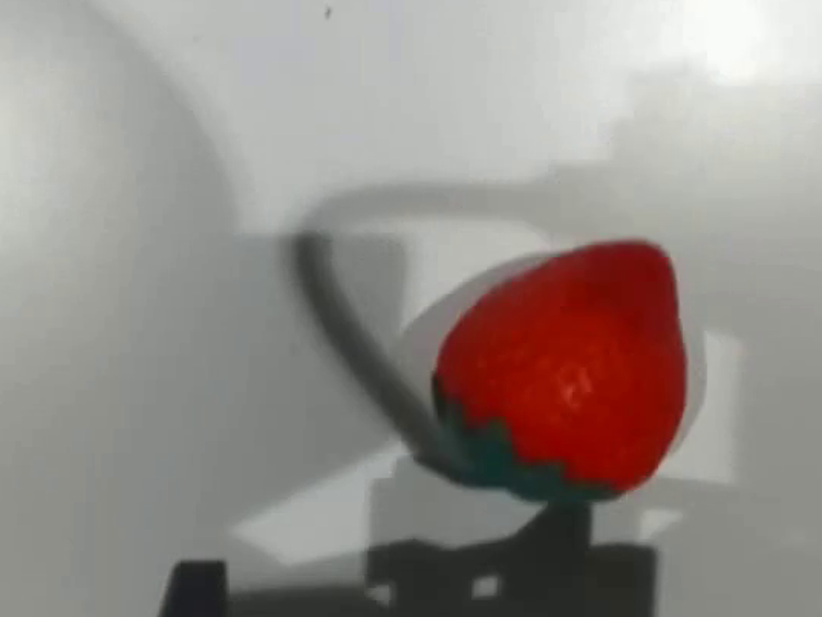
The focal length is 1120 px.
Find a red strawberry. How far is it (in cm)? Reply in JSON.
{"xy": [564, 366], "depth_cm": 18.9}
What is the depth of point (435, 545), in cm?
24.0
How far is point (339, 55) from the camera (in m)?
0.217
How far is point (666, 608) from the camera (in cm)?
24.1
